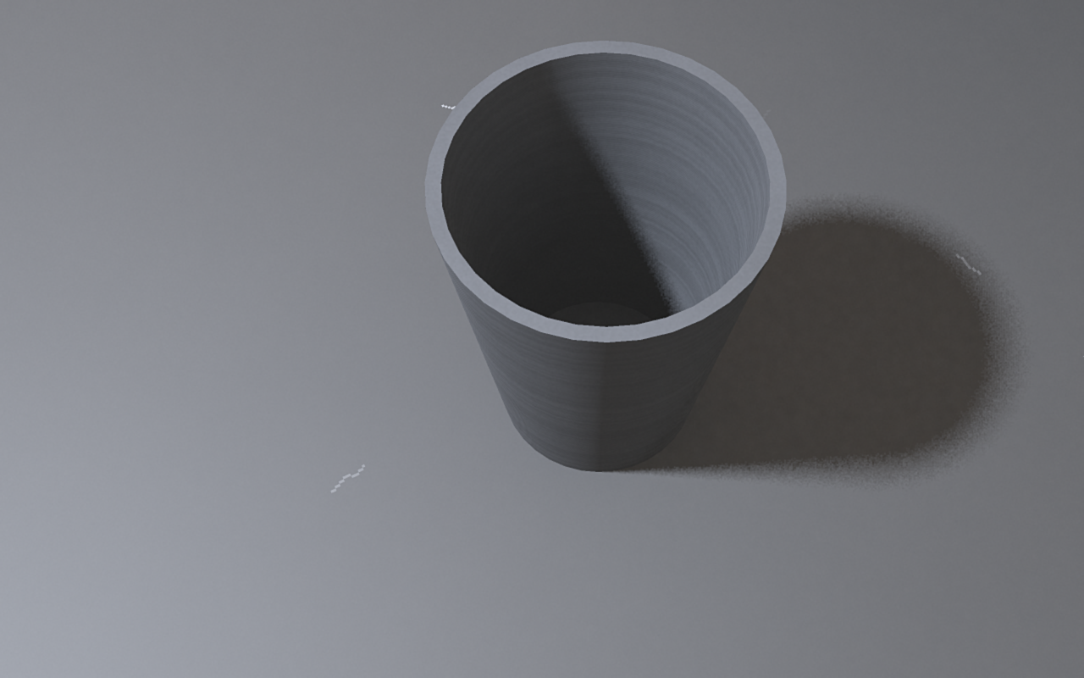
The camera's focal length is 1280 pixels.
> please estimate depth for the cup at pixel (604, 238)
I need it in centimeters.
30
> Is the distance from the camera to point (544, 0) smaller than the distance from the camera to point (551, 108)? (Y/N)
N
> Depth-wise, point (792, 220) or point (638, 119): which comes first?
point (638, 119)
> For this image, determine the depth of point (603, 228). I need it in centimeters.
29
